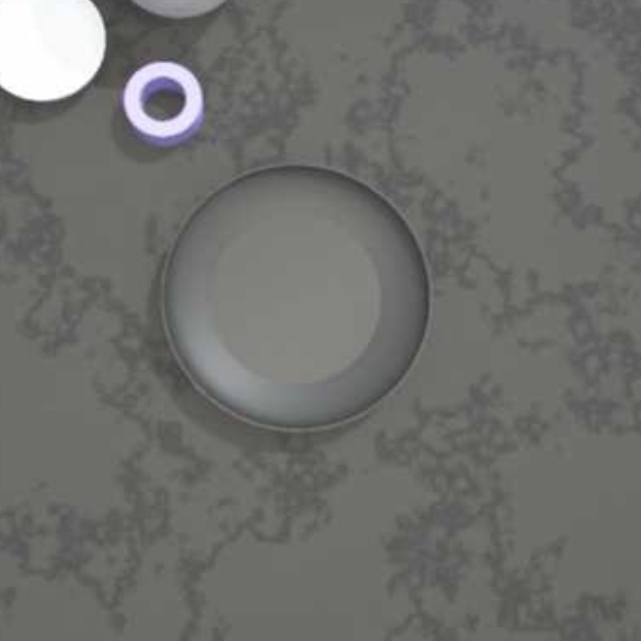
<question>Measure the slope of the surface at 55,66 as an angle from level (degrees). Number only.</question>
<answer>0</answer>
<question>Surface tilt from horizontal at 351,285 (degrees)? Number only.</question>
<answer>0</answer>
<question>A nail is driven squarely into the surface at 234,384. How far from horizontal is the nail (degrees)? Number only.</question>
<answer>68</answer>
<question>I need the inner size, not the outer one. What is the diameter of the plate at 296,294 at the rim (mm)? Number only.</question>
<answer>175</answer>
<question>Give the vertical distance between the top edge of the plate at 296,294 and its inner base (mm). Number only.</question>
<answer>17</answer>
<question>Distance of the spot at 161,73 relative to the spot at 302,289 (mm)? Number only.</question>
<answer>174</answer>
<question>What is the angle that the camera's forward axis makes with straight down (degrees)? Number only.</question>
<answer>9</answer>
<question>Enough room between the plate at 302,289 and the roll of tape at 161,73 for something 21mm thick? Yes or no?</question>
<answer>Yes</answer>
